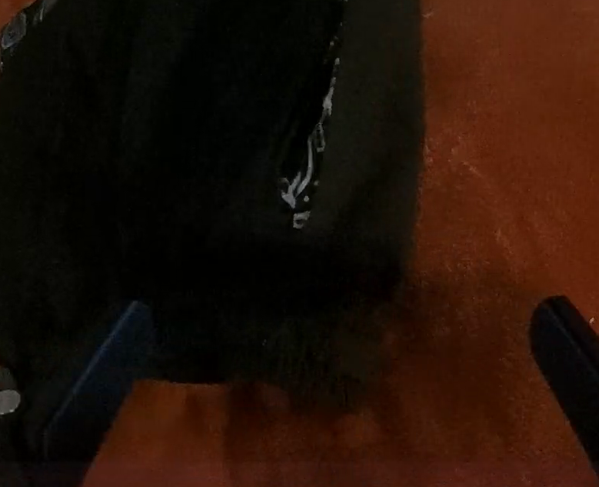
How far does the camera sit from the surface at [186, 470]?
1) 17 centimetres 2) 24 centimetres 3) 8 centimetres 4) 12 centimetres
2) 24 centimetres
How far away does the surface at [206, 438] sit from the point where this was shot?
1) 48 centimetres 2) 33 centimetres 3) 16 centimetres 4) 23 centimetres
4) 23 centimetres
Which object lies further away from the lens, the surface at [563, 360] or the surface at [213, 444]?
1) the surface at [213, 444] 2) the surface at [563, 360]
1) the surface at [213, 444]
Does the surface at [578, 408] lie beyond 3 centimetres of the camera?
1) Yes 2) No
1) Yes
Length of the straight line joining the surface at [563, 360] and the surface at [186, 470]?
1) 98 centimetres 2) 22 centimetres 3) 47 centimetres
2) 22 centimetres
